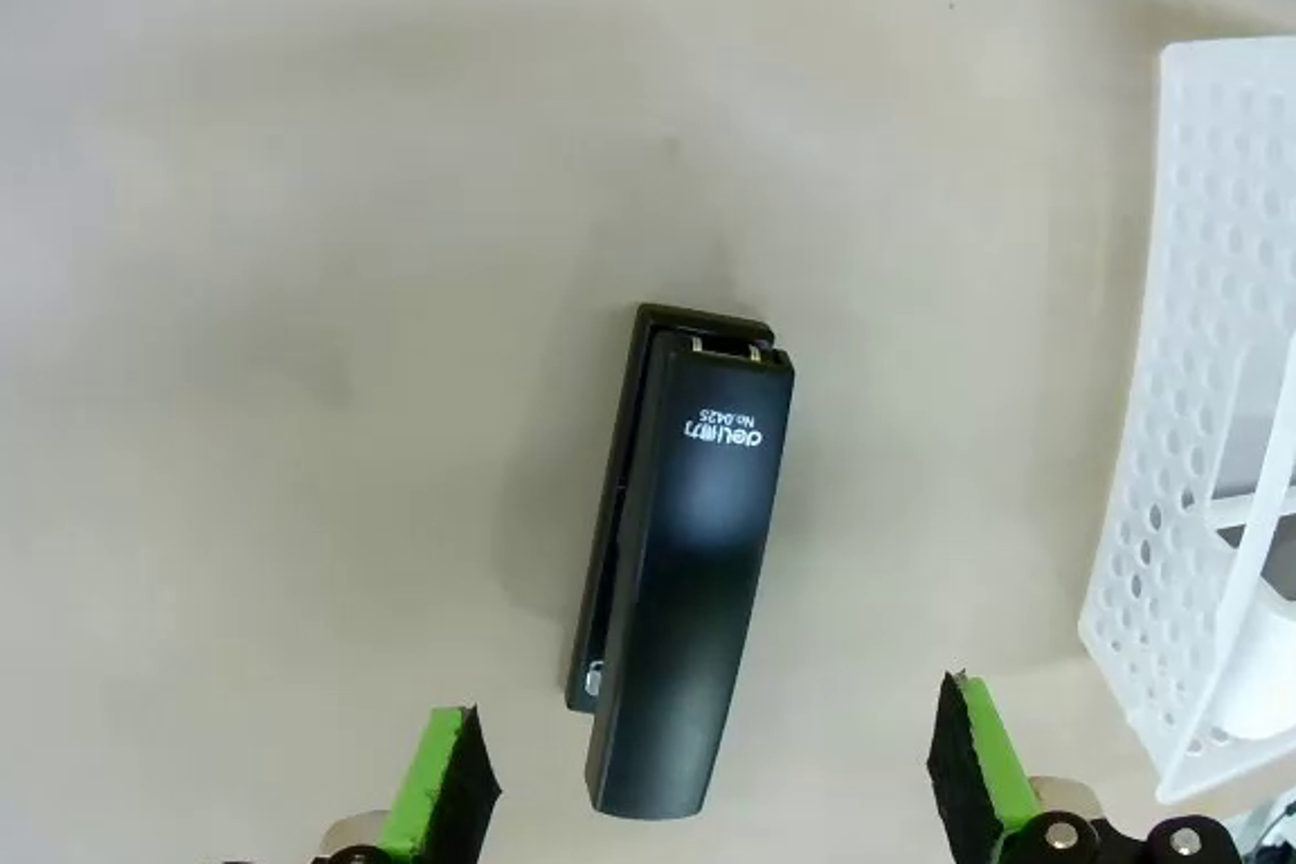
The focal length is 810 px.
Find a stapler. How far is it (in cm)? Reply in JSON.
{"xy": [685, 597], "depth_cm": 17.4}
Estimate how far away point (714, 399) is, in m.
0.161
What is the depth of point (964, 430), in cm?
21.8
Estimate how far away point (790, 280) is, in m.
0.191
